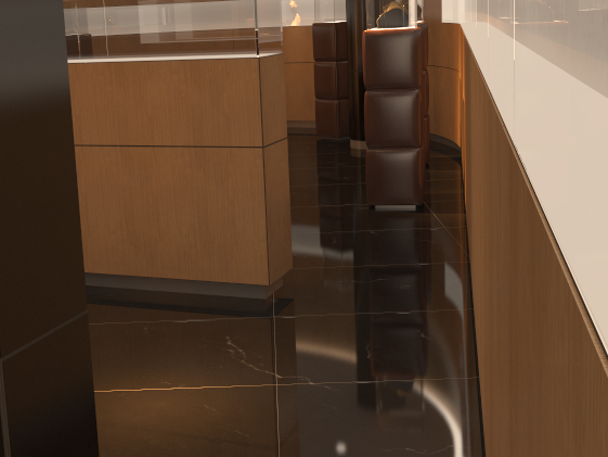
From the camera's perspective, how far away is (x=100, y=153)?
5.91 metres

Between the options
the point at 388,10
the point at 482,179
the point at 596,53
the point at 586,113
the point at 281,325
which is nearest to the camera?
the point at 596,53

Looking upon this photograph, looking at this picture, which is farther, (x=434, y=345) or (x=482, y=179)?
(x=434, y=345)

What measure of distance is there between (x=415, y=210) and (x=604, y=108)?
24.3ft

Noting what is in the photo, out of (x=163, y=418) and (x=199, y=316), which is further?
(x=199, y=316)

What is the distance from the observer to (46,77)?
2381 mm

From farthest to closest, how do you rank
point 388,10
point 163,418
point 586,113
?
point 388,10, point 163,418, point 586,113

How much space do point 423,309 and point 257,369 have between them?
1.25 m

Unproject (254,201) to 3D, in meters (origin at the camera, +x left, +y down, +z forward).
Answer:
(0.29, -0.16, 5.64)

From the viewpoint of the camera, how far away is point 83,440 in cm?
264

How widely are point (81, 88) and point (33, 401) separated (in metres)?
3.76

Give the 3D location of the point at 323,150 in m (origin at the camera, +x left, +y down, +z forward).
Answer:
(-0.23, -0.94, 11.62)

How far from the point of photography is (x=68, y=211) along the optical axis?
98.9 inches

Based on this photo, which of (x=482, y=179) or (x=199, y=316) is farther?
(x=199, y=316)

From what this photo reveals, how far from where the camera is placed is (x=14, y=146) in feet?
7.45

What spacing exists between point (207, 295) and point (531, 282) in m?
4.61

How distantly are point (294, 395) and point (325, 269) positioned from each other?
2094 millimetres

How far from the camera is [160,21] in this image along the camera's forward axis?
220 inches

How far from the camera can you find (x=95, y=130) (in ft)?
19.3

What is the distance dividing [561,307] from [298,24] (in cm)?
1277

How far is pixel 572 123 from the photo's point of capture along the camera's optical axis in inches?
37.8

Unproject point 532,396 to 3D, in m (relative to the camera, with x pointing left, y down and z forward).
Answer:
(-0.33, 0.24, 1.43)

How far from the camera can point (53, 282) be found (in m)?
2.46
